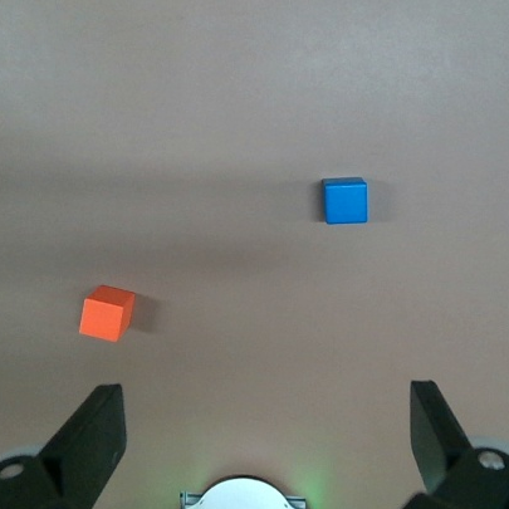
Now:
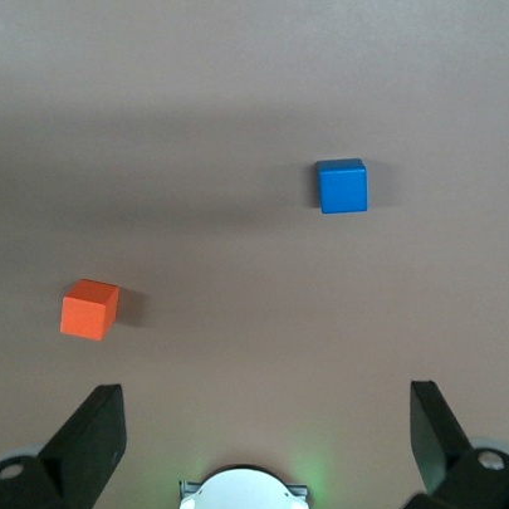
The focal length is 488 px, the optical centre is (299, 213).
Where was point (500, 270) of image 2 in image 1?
[489, 283]
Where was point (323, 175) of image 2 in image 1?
[328, 189]
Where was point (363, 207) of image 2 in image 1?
[364, 219]
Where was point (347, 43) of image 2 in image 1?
[351, 75]
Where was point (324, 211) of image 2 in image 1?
[329, 222]
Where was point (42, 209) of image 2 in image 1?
[68, 217]
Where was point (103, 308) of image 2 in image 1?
[121, 310]
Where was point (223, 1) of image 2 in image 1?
[243, 37]
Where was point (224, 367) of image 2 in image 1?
[230, 374]
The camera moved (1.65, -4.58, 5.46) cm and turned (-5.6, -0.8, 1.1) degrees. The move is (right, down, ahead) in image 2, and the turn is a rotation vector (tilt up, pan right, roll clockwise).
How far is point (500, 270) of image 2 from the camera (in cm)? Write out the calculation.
In image 1: (489, 283)
Lens distortion: small
Corrected for the turn = (489, 283) rotated by (5.6, 0.8, -1.1) degrees = (496, 231)
Disparity in y = 231 - 270 = -39 px
Pixels from centre = 231 - 213 = 18 px
Depth = (focal length * move down - pixels from centre * move ahead) / disparity = (488 * (-4.58) - 18 * 5.46) / (-39) = (-2235.04 - 98.28) / (-39) = -2333.32 / (-39) = 59.8 cm
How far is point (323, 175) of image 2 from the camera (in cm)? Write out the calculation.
In image 1: (328, 189)
Lens distortion: small
Corrected for the turn = (328, 189) rotated by (5.6, 0.8, -1.1) degrees = (334, 140)
Disparity in y = 140 - 175 = -35 px
Pixels from centre = 140 - 213 = -73 px
Depth = (focal length * move down - pixels from centre * move ahead) / disparity = (488 * (-4.58) - (-73) * 5.46) / (-35) = (-2235.04 - (-398.58)) / (-35) = -1836.46 / (-35) = 52.5 cm
